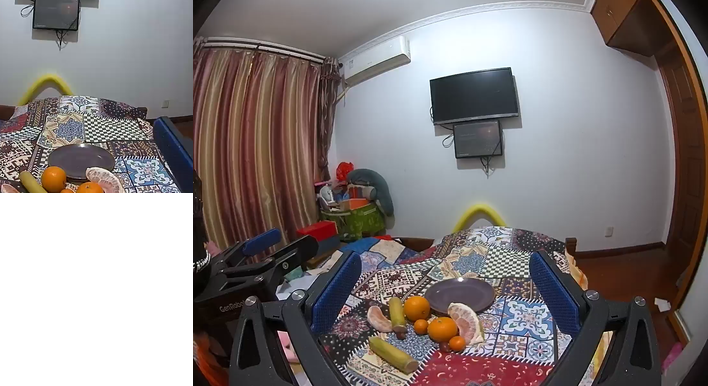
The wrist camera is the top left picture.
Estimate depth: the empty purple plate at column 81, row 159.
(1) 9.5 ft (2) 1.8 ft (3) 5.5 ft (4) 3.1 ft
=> (2) 1.8 ft
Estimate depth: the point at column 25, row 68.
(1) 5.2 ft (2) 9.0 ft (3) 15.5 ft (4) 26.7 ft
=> (1) 5.2 ft
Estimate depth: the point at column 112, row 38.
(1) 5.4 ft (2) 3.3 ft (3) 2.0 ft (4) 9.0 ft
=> (1) 5.4 ft
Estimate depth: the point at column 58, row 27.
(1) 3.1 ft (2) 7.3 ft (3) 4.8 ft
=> (3) 4.8 ft
